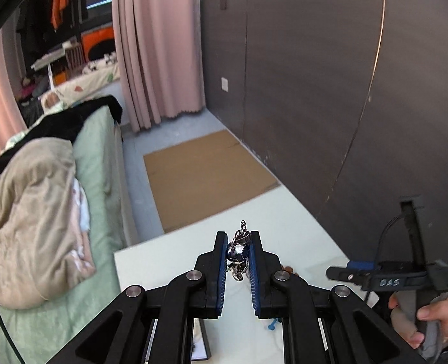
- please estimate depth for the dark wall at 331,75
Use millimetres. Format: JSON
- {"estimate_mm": 553}
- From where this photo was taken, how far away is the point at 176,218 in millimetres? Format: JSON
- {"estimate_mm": 982}
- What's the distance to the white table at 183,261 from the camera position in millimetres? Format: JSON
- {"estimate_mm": 366}
